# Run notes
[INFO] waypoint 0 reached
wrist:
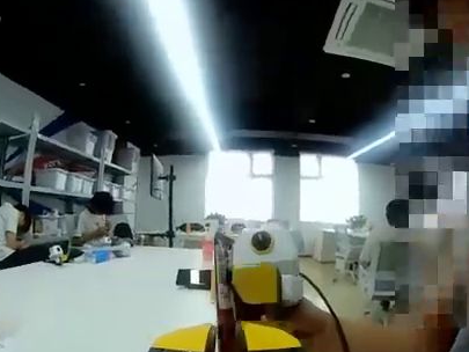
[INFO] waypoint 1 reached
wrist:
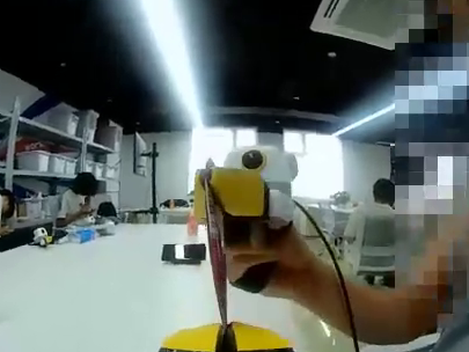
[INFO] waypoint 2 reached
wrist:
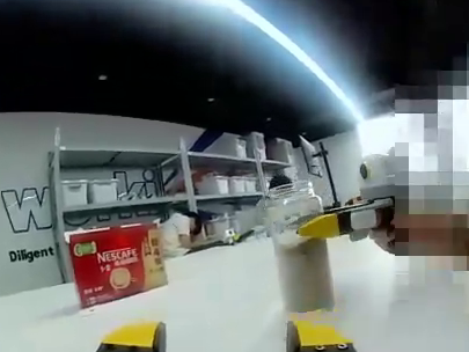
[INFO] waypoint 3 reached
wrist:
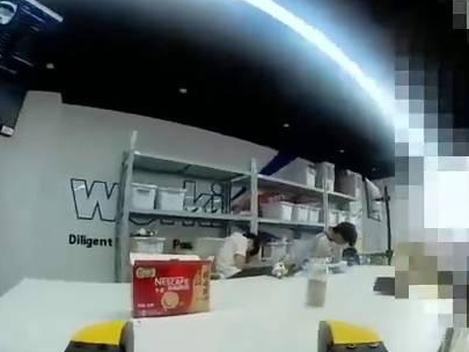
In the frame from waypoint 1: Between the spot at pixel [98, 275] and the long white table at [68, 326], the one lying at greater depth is the spot at pixel [98, 275].
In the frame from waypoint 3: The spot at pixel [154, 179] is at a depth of 2.89m.
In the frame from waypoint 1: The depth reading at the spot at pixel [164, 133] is 5.38m.
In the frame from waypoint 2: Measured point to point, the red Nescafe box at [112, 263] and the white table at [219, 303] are 0.28m apart.
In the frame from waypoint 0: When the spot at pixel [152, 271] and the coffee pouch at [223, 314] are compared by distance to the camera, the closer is the coffee pouch at [223, 314].
